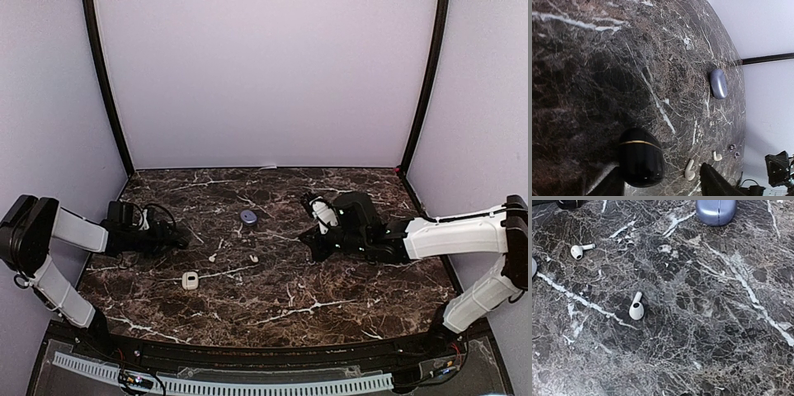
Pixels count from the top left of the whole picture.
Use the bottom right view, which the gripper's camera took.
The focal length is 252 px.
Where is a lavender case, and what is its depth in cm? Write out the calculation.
Location: (716, 203)
Edges: (696, 204), (736, 204)
Size in the image = 736 − 696 = 40 px
Real size ≈ 4.7 cm
Depth = focal length × real size / size in the image = 252 × 4.7 / 40 = 29.6 cm
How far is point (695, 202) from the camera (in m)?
0.320
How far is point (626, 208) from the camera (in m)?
0.333
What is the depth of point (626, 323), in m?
0.247
